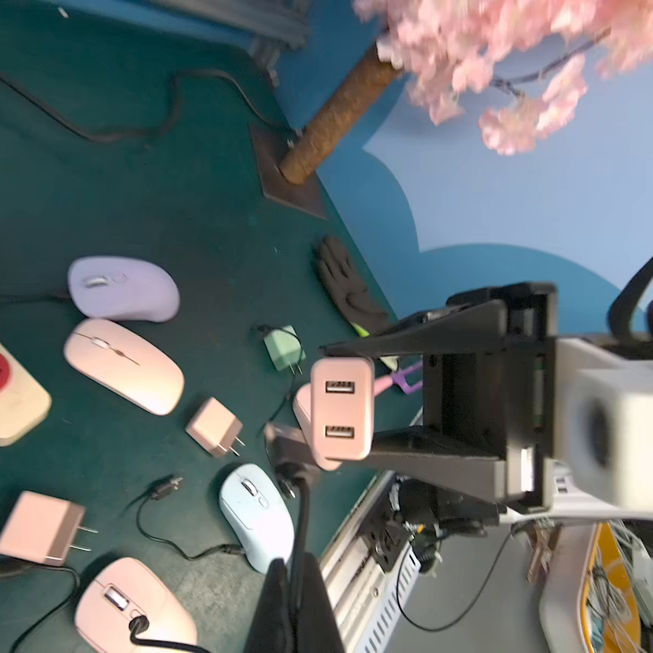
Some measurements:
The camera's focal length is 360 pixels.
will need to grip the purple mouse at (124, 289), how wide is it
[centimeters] 5.9
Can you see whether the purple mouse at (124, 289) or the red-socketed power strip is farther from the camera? purple mouse
